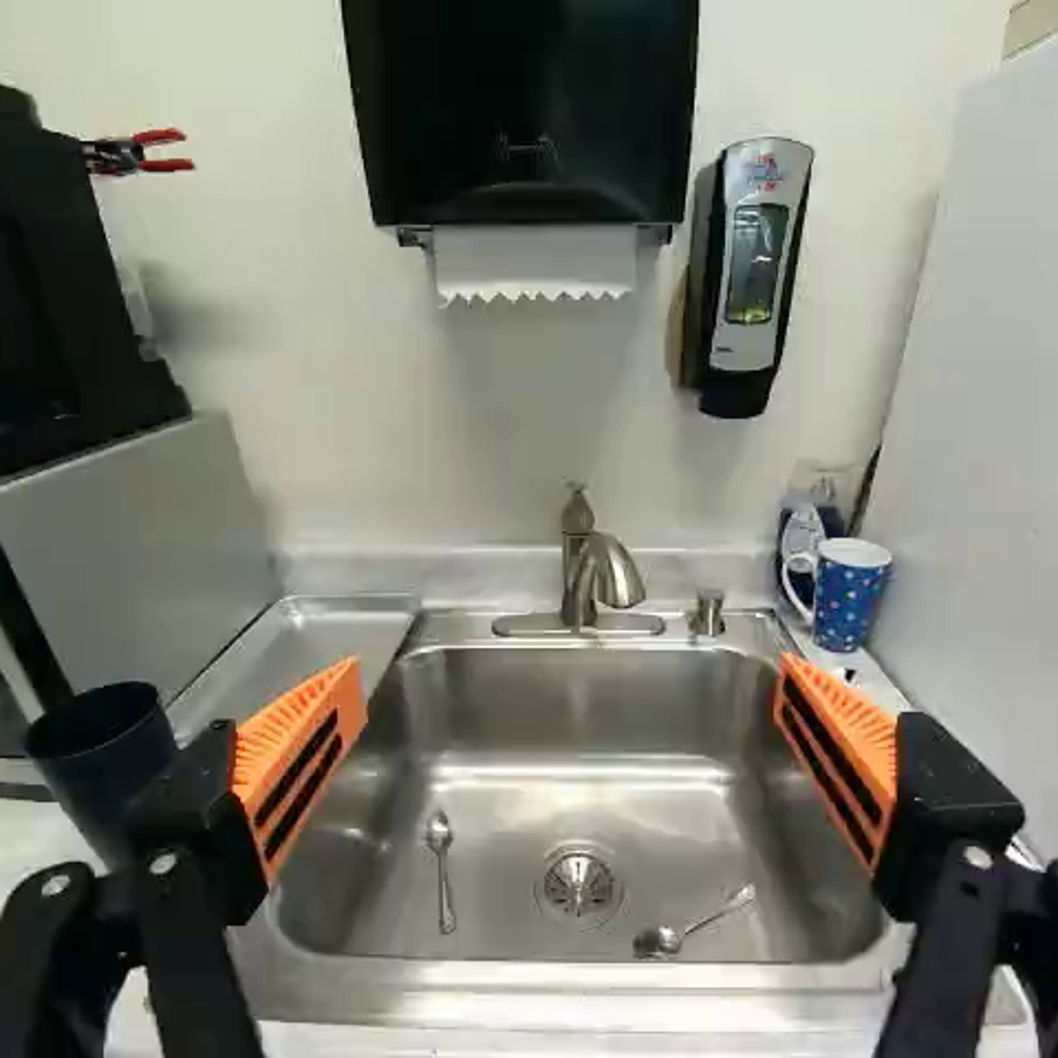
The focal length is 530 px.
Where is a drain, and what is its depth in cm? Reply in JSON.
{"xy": [580, 891], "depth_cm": 66.5}
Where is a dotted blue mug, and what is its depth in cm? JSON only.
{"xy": [849, 567], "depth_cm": 67.4}
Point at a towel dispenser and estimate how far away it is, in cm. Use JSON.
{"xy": [527, 111], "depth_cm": 44.4}
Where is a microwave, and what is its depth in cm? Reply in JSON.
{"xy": [3, 596], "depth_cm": 42.7}
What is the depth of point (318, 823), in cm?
53.5
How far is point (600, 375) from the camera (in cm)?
75.1
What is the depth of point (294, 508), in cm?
84.3
